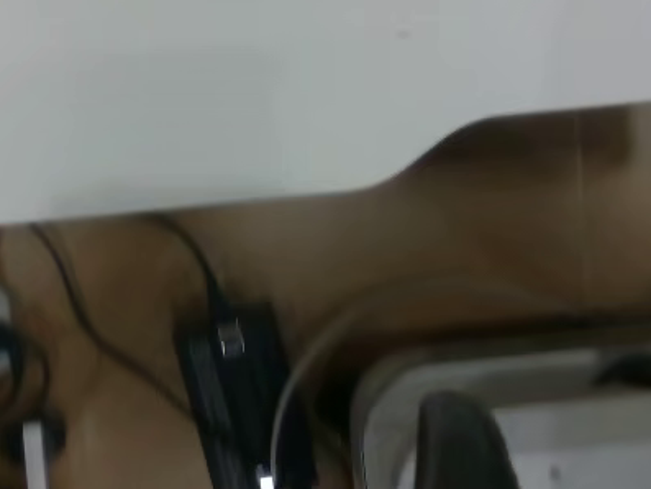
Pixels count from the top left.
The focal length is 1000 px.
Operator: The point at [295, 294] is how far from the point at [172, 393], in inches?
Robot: 5.7 inches or so.
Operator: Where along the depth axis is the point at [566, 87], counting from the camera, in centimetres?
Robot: 42.3 centimetres, roughly.
